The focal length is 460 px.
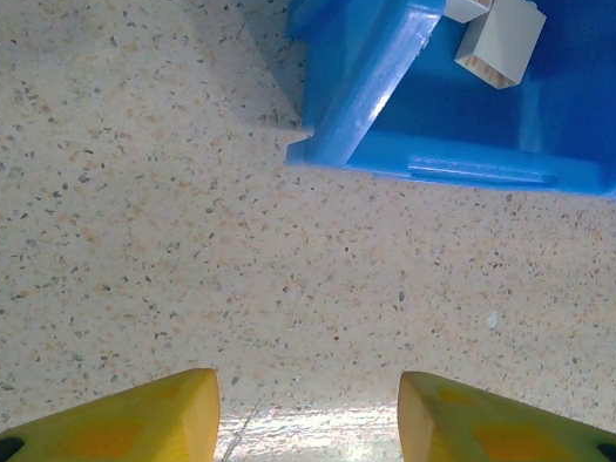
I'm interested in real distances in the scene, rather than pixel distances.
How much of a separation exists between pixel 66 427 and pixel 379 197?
0.186m

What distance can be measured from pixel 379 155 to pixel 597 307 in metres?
0.215

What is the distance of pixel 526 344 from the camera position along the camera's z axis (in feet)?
0.899

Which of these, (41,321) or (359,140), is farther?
(41,321)

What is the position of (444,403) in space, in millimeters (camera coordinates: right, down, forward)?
(22, 28, 74)

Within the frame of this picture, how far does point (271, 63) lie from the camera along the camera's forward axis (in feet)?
0.677

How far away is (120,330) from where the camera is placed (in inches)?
7.75

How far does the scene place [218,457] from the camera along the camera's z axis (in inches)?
8.58

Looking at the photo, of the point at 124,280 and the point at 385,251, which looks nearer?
the point at 124,280

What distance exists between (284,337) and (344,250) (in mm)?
52

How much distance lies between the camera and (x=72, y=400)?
0.193 metres

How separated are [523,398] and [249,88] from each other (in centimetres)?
24.0

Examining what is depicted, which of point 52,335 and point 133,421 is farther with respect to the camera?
point 52,335

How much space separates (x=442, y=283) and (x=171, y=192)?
149mm

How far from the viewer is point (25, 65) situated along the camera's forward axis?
0.175 meters

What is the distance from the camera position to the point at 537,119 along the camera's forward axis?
0.240 m

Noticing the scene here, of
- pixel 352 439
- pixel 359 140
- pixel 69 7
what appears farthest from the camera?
pixel 352 439

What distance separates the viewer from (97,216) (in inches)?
7.45

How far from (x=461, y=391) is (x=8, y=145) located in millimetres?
184

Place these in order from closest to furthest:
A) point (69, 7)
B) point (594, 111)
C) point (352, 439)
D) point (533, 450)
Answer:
point (533, 450), point (69, 7), point (594, 111), point (352, 439)

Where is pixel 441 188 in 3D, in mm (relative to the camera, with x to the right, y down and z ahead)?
(71, -23, 243)

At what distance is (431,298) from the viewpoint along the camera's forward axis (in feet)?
0.814

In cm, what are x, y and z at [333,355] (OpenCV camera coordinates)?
(1.3, 6.3, 23.2)
